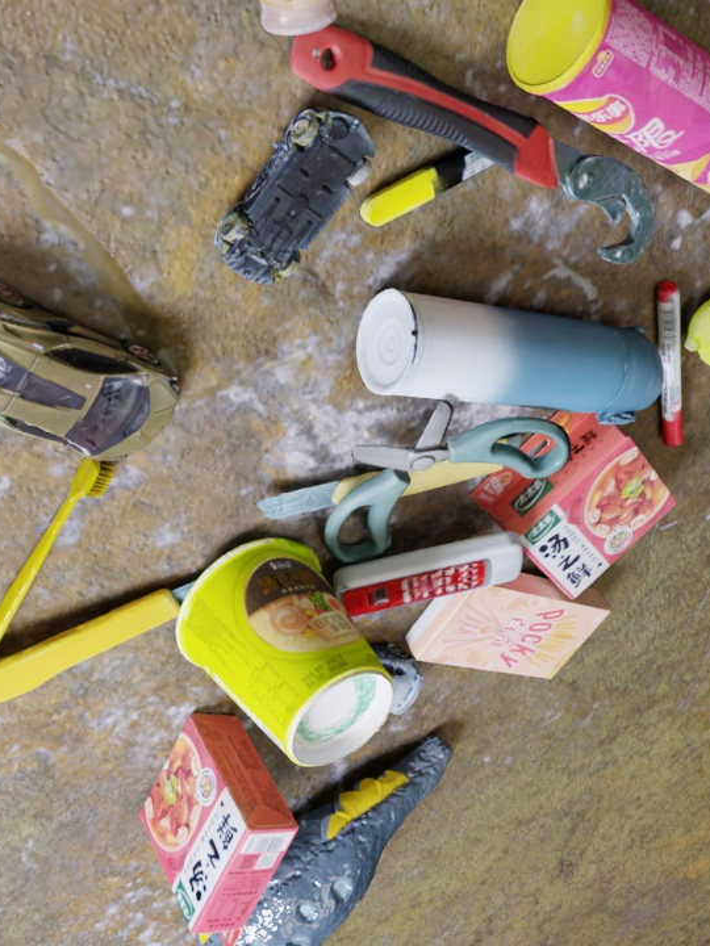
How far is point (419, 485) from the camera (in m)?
0.809
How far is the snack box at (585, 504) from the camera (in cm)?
90.0
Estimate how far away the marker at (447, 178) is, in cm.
70.7
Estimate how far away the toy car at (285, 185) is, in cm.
65.5
